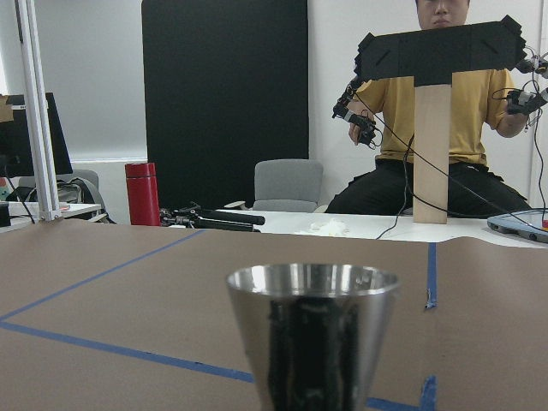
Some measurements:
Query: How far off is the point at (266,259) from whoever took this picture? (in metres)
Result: 0.557m, roughly.
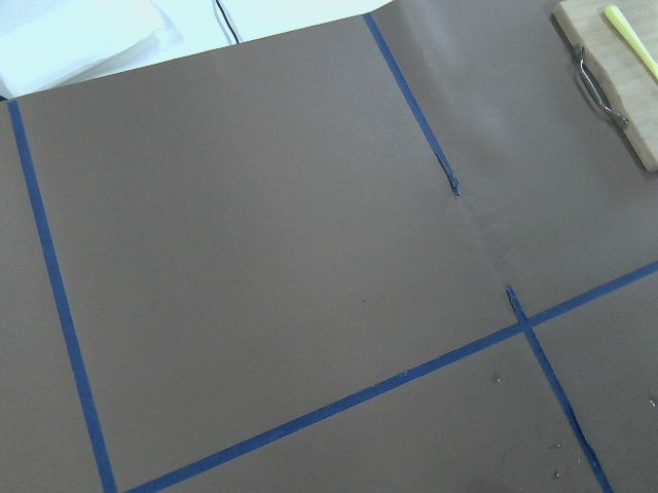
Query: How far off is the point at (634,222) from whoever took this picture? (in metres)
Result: 0.529m, roughly.
